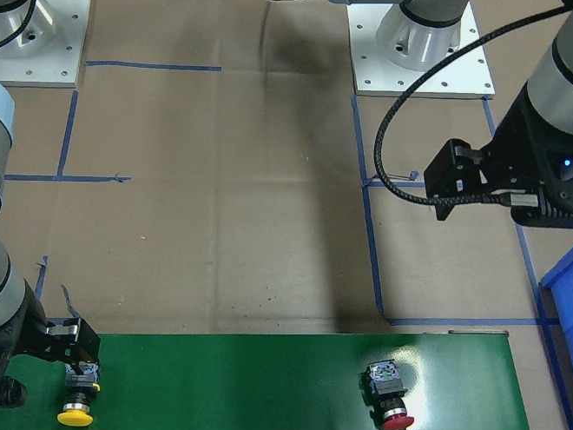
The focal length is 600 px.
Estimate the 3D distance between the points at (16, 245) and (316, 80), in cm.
58.0
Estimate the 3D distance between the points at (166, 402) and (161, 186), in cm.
36.5
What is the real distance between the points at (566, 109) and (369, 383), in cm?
43.1
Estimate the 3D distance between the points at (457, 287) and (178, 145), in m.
0.496
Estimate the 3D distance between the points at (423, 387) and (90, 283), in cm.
48.0
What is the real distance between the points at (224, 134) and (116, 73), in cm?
23.4
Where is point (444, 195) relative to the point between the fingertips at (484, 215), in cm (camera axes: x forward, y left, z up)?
-4.4, 5.4, 1.7
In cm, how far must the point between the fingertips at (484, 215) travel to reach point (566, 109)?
19.8
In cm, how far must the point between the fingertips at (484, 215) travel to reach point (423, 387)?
25.8
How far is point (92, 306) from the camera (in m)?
0.859
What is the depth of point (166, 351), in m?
0.758
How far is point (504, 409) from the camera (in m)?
0.743
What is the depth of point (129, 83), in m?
1.061
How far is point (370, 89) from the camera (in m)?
1.077
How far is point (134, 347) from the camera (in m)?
0.761
